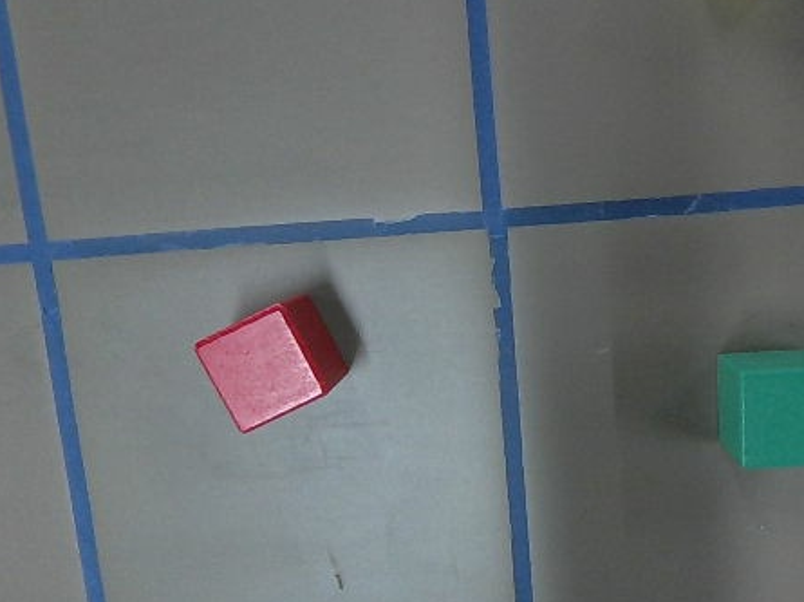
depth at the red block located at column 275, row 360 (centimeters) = 39.9
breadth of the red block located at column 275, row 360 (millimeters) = 63
